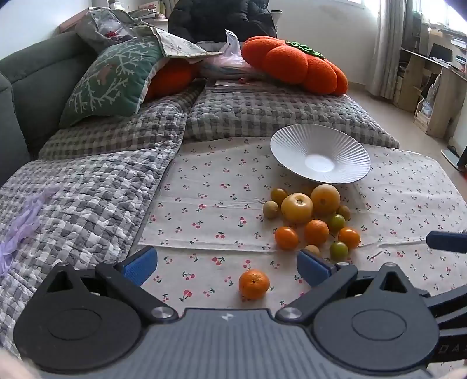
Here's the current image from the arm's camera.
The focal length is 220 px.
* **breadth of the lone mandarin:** 1.5 in
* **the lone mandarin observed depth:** 9.4 in
